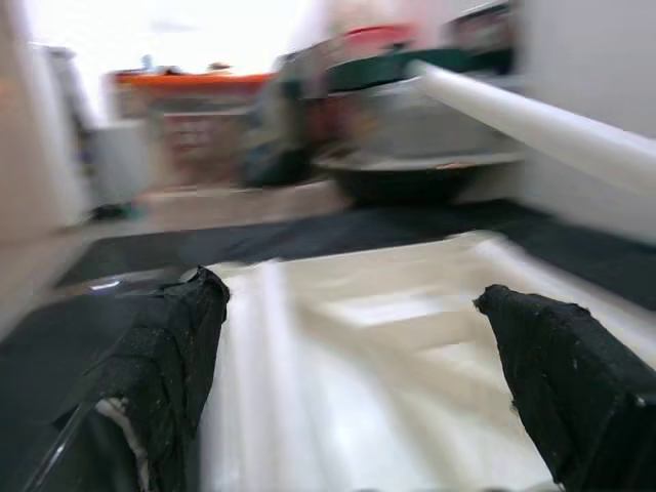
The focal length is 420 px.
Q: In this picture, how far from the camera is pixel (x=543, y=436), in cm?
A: 7.9 cm
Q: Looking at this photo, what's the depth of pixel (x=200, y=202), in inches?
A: 41.9 in
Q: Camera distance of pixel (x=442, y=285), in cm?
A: 43.8 cm
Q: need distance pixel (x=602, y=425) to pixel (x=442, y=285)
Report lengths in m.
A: 0.381 m
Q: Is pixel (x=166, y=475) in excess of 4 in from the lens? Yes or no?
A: no
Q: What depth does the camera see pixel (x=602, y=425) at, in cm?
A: 6.4 cm
